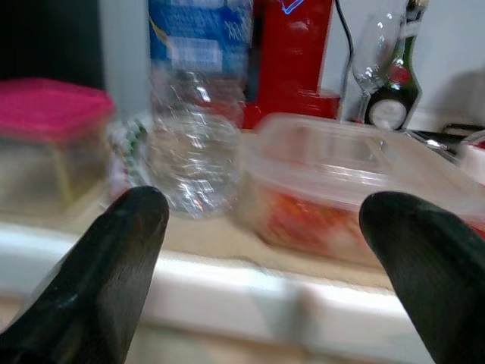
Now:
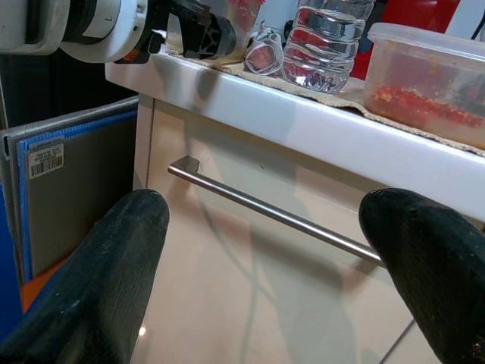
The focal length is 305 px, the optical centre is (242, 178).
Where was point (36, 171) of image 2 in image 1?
out of view
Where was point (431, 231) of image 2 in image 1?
on the gripper
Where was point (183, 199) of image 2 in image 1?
out of view
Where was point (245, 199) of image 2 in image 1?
out of view
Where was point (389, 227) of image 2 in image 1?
on the gripper
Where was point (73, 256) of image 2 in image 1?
on the gripper
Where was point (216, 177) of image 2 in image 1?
out of view
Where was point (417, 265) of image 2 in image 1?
on the gripper
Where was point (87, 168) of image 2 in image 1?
out of view
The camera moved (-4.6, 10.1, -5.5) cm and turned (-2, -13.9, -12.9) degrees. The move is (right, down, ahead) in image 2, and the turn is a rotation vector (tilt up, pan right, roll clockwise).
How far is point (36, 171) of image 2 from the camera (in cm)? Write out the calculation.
Same point in image 1: out of view, so can't triangulate
Estimated depth ≈ 26.3 cm
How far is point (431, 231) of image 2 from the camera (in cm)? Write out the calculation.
Same point in image 1: it moves with the camera, so can't triangulate
Estimated depth ≈ 7.0 cm
